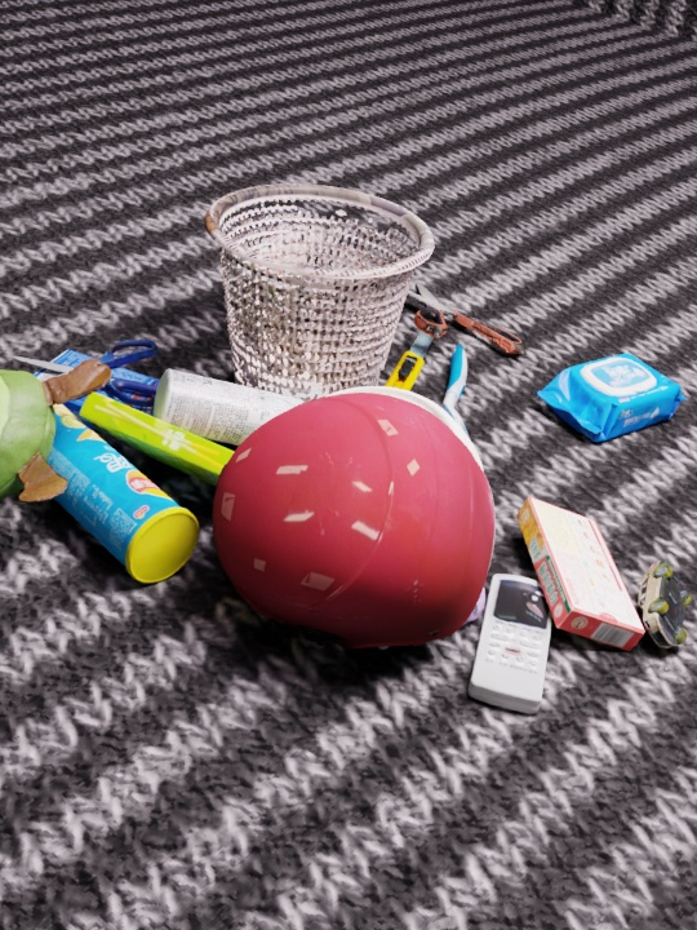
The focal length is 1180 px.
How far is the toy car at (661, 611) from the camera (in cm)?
103.3
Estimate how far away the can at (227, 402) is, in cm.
114.2
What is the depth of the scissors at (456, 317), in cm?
143.2
